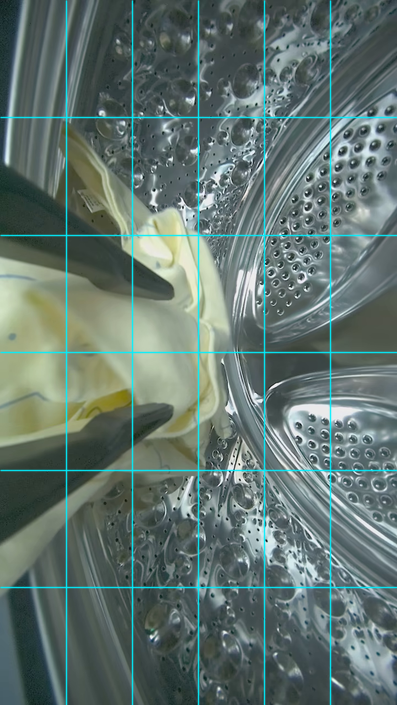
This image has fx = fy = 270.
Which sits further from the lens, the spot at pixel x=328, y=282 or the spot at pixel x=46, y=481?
spot at pixel x=328, y=282

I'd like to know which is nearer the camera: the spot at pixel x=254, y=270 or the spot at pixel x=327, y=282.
spot at pixel x=327, y=282

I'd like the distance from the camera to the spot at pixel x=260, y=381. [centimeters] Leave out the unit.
33.3

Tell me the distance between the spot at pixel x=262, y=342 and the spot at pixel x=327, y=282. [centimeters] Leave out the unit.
9.7

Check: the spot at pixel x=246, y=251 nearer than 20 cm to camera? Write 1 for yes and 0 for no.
0

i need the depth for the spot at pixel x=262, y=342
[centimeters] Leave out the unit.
33.3

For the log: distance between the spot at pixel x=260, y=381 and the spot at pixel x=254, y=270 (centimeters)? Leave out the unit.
13.9

